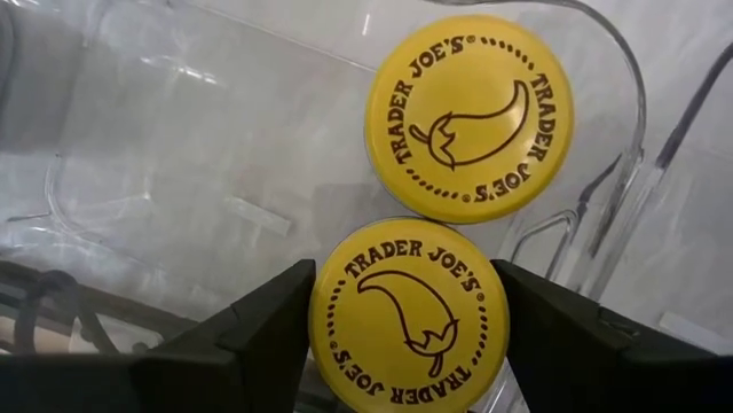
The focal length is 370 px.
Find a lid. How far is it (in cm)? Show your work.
Position in the image: (410, 313)
Edges: (309, 313), (507, 316)
Span in the image = √((507 − 309)² + (316 − 313)²) = 198 px
Real span ≈ 4.5 cm
Distance = focal length × real span ÷ span in the image = 370 × 4.5 ÷ 198 = 8.4 cm
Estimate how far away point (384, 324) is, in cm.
8.4
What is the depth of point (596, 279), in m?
0.20
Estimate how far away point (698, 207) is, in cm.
19.0
